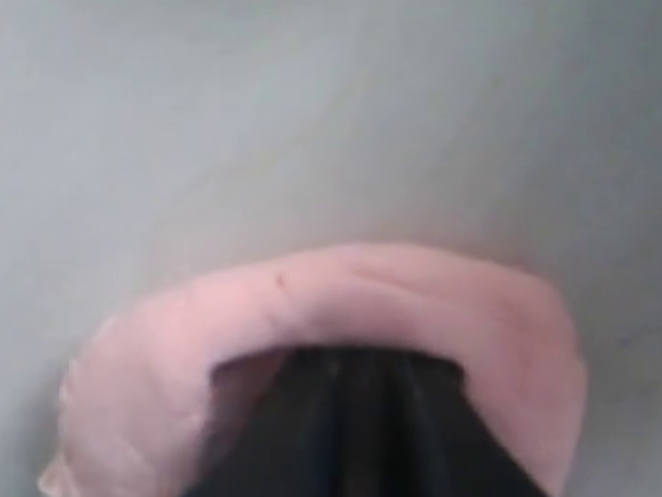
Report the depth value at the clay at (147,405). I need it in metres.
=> 0.113 m
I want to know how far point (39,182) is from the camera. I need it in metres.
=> 0.111 m
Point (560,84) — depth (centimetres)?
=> 11.1 cm
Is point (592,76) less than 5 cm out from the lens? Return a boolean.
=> false
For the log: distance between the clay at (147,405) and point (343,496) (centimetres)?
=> 3.8 cm
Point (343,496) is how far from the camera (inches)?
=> 3.2 in
